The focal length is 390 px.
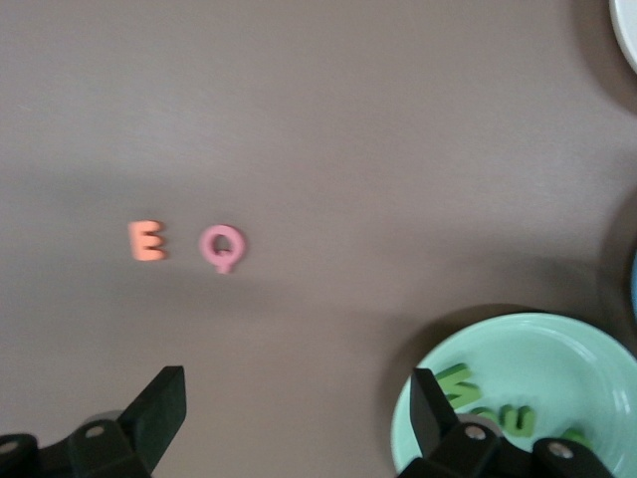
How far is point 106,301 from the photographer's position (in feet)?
1.07

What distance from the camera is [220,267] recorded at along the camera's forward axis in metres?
0.31

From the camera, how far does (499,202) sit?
0.973 ft

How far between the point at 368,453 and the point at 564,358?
0.18 m

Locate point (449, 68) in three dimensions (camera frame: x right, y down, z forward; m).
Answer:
(0.094, -0.129, 0.284)

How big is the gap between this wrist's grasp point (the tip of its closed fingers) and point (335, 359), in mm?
166

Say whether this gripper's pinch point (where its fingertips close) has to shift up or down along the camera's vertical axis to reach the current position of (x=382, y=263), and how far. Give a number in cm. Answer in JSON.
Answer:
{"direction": "up", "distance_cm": 4.6}

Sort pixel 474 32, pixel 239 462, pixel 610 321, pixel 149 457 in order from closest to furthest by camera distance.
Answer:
pixel 149 457 → pixel 474 32 → pixel 610 321 → pixel 239 462

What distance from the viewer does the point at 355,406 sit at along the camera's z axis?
0.33 meters

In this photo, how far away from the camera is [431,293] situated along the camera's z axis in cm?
31.1

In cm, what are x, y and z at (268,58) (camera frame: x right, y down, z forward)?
(-4.0, -13.9, 28.9)

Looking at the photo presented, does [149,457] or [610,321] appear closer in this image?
[149,457]

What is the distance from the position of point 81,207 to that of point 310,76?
214 millimetres

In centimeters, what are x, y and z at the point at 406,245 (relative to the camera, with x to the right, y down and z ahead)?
(6.7, 0.2, 30.6)

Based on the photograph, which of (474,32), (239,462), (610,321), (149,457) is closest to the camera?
(149,457)

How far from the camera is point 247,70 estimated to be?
29.2 centimetres

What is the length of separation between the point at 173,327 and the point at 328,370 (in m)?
0.14

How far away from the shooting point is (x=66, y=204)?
0.32 meters

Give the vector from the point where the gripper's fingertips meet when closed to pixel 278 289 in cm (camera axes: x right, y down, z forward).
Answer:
(-2.5, -2.4, 15.3)

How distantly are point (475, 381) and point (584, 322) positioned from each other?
10.0cm

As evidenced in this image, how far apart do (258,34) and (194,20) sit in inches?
1.95

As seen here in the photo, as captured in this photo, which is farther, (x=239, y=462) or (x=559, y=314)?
(x=239, y=462)

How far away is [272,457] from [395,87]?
32.9 cm

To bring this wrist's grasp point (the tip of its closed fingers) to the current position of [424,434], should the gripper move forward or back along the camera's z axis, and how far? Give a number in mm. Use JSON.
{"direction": "back", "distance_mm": 36}

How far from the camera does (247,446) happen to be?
0.34m

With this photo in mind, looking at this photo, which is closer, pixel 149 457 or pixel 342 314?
pixel 149 457

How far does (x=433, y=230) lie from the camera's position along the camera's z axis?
303 millimetres
